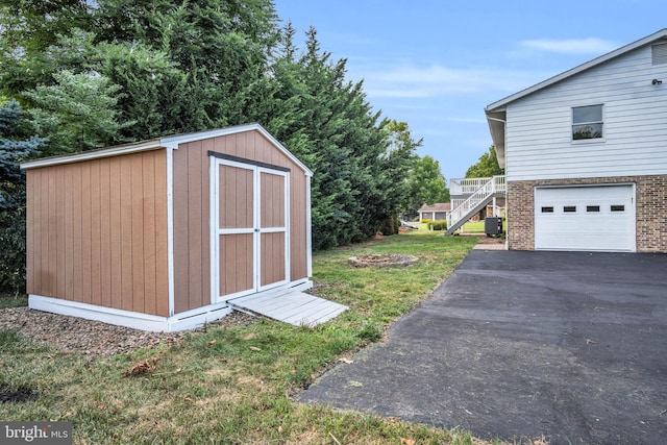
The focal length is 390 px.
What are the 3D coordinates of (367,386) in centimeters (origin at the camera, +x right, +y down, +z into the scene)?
(25, 122, 288)

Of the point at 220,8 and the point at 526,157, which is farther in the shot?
the point at 526,157

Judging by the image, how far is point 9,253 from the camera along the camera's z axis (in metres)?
6.30

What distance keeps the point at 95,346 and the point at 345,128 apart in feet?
40.6

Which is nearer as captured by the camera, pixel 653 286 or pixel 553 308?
pixel 553 308

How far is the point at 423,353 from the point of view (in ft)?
11.7

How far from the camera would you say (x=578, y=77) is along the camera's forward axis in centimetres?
1159

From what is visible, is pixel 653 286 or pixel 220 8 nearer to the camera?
pixel 653 286

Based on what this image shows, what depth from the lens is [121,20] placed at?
958 centimetres

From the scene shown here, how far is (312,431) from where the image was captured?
2.23 metres

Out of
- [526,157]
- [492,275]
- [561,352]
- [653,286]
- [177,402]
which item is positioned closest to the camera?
[177,402]

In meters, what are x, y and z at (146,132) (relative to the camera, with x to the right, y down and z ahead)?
(-4.00, -1.92, 8.26)

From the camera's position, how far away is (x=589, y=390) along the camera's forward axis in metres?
2.78

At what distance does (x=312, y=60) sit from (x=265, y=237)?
11017 mm

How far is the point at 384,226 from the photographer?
68.9ft

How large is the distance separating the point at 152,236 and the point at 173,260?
36 centimetres

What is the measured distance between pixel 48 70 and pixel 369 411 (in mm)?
9357

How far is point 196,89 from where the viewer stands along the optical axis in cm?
879

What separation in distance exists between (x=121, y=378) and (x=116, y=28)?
10066mm

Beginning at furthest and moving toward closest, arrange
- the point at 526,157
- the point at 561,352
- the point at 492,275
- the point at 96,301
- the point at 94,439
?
the point at 526,157, the point at 492,275, the point at 96,301, the point at 561,352, the point at 94,439

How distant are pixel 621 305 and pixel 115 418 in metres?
6.05

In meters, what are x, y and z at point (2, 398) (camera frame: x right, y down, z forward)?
(-2.29, 1.22, 2.67)

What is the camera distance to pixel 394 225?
22.0 meters
